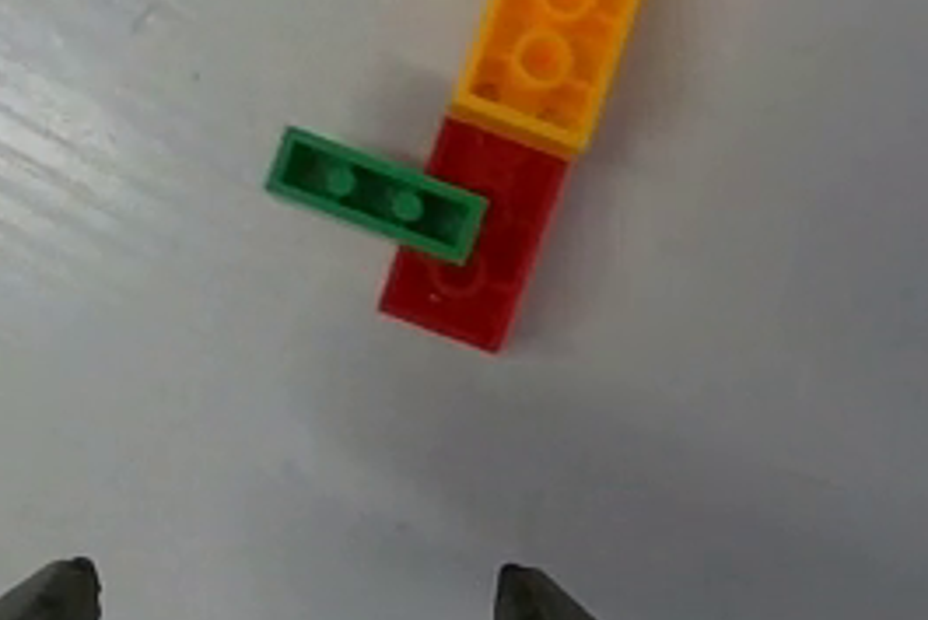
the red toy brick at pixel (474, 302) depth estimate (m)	0.165
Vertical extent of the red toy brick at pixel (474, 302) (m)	0.018
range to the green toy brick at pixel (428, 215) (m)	0.159
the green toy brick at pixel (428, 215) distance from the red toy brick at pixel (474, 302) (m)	0.013
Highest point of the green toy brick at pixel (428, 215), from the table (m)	0.025
